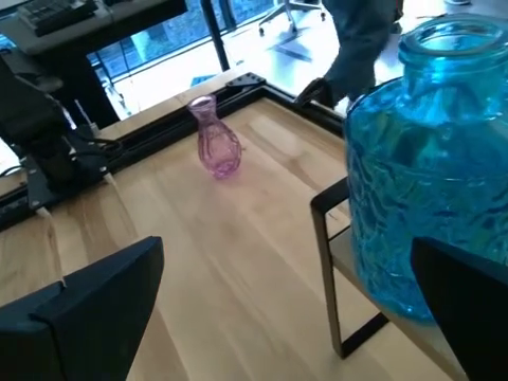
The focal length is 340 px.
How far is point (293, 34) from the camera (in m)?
3.310
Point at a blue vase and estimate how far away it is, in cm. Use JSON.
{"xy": [455, 132], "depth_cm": 9.8}
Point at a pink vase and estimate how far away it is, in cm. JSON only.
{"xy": [219, 148], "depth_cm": 46.2}
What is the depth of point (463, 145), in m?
0.097
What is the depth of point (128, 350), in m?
0.083
